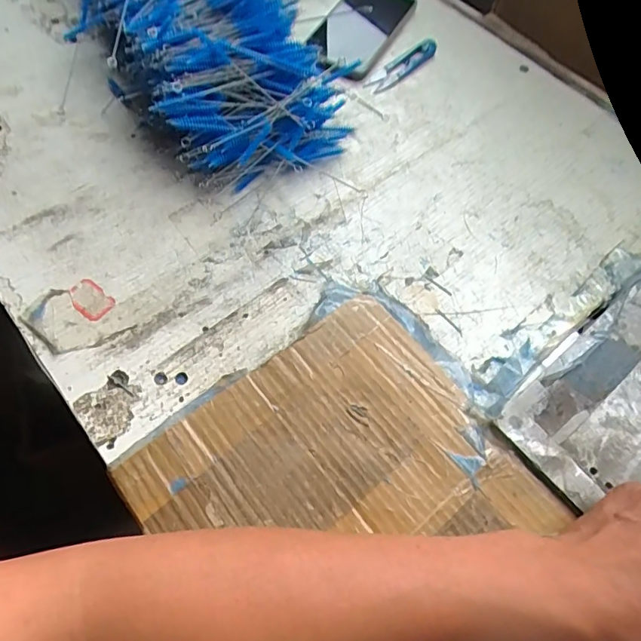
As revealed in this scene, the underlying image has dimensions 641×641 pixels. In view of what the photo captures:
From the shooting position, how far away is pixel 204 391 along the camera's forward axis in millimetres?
341

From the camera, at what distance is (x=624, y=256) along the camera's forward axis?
0.421 meters

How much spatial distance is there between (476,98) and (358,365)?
33.9 cm

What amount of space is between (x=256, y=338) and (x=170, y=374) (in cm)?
6.7

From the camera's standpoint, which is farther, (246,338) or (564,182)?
(564,182)

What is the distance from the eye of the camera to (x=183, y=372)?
1.136 ft

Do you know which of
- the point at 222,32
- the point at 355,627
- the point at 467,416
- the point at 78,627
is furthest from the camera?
the point at 222,32

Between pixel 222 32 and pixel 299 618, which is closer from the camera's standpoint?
pixel 299 618

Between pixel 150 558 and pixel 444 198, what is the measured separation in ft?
1.191

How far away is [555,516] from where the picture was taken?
309 mm

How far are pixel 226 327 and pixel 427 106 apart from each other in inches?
12.53

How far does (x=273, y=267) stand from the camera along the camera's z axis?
39.2 cm

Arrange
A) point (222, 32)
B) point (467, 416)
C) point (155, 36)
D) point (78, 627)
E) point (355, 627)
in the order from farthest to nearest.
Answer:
point (222, 32)
point (155, 36)
point (467, 416)
point (355, 627)
point (78, 627)

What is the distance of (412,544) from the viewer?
0.861 feet

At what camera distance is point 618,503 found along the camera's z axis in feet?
0.912

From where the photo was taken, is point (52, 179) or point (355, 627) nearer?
point (355, 627)

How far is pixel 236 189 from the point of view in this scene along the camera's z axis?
0.422m

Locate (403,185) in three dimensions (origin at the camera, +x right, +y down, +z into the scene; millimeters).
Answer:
(76, -124, 447)

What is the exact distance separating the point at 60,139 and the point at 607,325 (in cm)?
49.0

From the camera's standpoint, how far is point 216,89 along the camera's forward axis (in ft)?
1.324

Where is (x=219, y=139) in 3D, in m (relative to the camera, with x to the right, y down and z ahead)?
(-0.084, -0.150, 0.406)

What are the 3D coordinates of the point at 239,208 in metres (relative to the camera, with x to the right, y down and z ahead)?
(-0.069, -0.095, 0.415)

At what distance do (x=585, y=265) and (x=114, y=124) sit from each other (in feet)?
1.447
